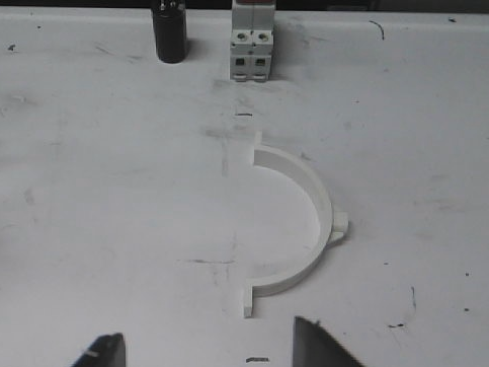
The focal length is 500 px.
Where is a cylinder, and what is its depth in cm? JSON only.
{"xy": [172, 51], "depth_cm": 45.8}
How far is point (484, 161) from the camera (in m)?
0.404
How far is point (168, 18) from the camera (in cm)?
43.1
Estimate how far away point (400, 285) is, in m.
0.355
